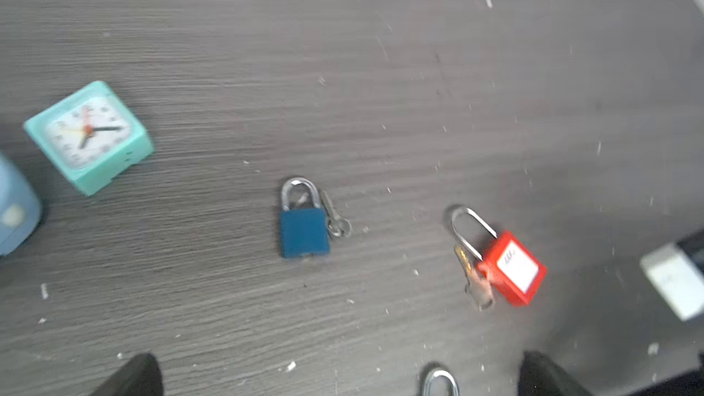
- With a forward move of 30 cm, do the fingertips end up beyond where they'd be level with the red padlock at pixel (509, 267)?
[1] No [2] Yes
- [2] Yes
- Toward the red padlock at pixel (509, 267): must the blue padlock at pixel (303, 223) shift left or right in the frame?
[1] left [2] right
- [2] right
